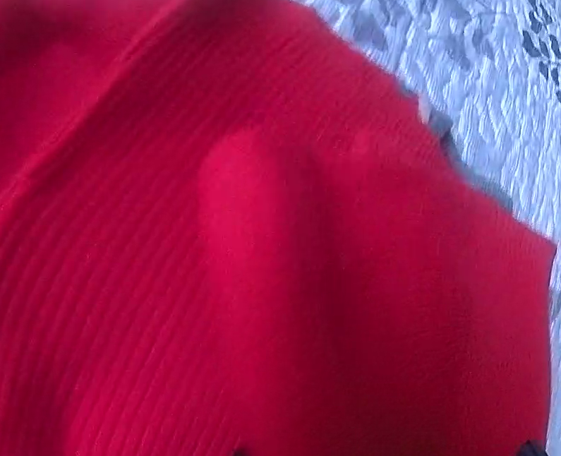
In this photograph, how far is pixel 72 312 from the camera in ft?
0.323

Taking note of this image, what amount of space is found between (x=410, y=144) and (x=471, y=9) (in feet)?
0.525

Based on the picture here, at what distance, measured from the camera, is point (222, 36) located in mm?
129

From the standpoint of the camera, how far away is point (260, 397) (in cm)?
11.1

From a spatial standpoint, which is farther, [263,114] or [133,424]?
[263,114]

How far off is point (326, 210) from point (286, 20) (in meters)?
0.073

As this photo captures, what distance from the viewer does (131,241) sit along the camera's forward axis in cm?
10.9

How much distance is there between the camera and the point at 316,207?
0.132 m

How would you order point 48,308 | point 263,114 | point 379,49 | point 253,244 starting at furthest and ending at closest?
1. point 379,49
2. point 263,114
3. point 253,244
4. point 48,308

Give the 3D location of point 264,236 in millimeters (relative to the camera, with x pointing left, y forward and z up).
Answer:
(4, 116, -2)

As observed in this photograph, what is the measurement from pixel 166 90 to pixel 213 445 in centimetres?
9.9

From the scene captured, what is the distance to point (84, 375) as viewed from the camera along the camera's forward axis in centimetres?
9.8

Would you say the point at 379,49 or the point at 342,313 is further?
the point at 379,49

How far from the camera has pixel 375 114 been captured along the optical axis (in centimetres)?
16.2

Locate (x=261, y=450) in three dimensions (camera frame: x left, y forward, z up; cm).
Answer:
(0.7, 10.7, -5.9)

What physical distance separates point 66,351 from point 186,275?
0.038 metres

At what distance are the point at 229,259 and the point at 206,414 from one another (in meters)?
0.042

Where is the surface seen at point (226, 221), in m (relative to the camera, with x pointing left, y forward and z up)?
(0.015, 0.117, 0.002)

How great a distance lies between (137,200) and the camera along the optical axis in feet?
0.364

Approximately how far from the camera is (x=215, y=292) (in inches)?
4.63

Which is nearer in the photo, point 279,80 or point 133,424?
point 133,424

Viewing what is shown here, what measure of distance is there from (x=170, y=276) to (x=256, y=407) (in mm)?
42

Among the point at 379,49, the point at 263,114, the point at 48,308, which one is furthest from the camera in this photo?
the point at 379,49
